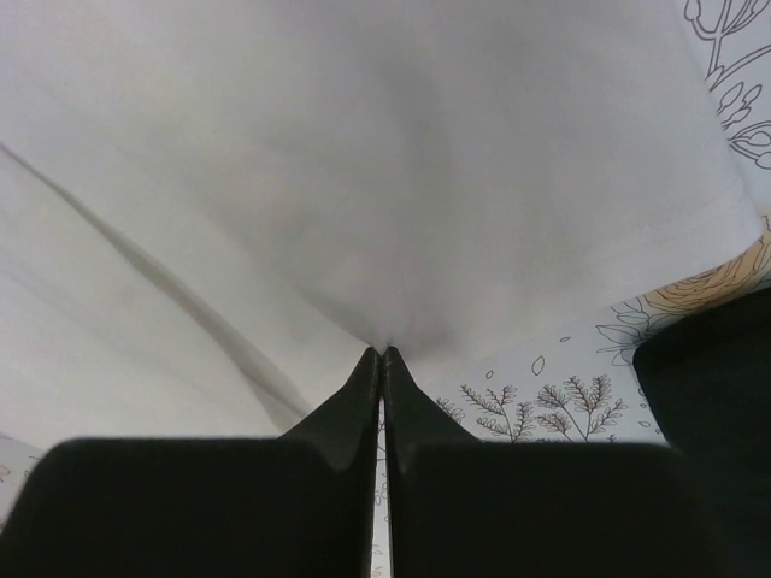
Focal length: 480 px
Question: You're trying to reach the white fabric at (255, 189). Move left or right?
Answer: left

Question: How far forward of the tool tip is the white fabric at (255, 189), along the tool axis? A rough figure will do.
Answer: 0.02 m

